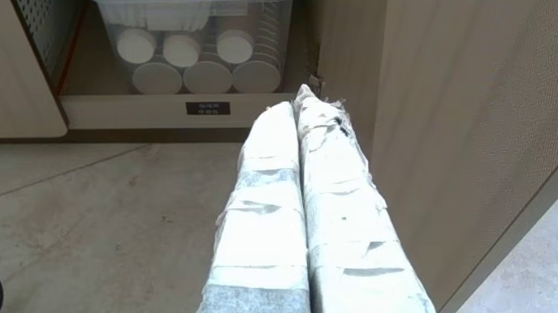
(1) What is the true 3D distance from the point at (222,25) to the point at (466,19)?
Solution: 491mm.
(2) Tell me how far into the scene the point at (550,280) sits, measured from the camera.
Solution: 801mm.
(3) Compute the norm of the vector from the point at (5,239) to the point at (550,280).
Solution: 836mm.
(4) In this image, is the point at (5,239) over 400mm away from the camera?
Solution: Yes.
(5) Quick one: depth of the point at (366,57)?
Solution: 535mm.
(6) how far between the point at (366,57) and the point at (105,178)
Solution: 532mm.
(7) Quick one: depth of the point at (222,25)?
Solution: 762mm.
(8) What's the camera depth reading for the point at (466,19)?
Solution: 327mm.
